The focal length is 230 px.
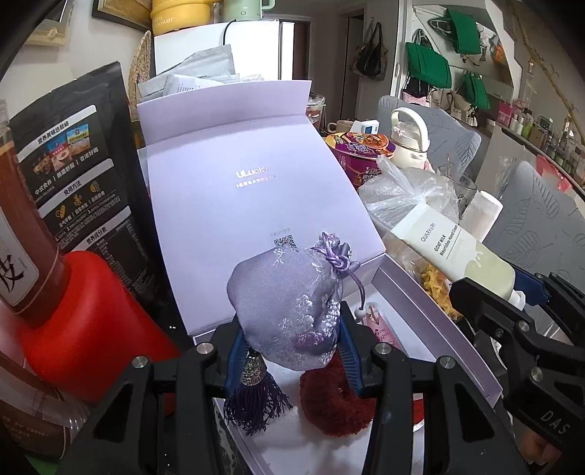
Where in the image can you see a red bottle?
(83, 321)

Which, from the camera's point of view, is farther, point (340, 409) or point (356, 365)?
point (340, 409)

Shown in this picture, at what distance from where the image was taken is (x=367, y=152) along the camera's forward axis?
0.355 meters

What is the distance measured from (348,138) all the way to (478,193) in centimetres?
27.2

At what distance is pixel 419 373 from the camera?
0.209ft

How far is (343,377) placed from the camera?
154 millimetres

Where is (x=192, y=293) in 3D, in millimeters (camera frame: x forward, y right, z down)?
(176, -85, 40)

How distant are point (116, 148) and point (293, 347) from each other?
7.91 inches

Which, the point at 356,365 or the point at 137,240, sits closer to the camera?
the point at 356,365

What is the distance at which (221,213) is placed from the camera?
0.676 feet

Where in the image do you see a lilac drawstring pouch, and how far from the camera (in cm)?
[288,306], 9.4 cm

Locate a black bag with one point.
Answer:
[70,165]

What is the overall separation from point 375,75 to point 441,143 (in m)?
1.597

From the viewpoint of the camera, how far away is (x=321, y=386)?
150 mm

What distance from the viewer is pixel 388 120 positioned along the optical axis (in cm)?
66.1

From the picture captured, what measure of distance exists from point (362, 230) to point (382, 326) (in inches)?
4.32

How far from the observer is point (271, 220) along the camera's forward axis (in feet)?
0.710

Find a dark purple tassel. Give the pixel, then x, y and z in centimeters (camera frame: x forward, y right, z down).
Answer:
(255, 402), at (11.4, -2.2, 9.6)

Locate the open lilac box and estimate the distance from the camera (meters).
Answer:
(438, 329), 0.193 meters

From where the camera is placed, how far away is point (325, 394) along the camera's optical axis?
14.4cm

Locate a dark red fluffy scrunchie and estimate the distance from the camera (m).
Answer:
[336, 402], 0.138 m

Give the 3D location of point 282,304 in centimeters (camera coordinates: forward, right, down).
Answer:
(9.4, -0.4, 2.5)

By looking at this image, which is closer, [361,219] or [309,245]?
[309,245]
